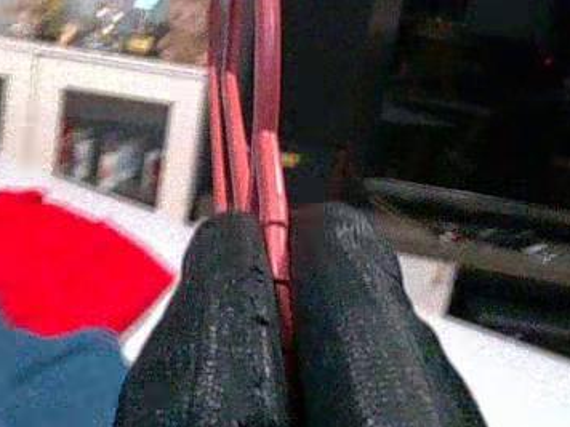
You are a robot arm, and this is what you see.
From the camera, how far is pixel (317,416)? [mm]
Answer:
64 mm
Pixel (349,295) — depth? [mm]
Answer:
73 mm
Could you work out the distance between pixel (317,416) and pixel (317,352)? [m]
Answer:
0.007 m
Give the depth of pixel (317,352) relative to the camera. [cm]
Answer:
6.8 cm
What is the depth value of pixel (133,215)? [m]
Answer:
0.837 m
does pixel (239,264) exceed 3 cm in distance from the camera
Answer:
yes
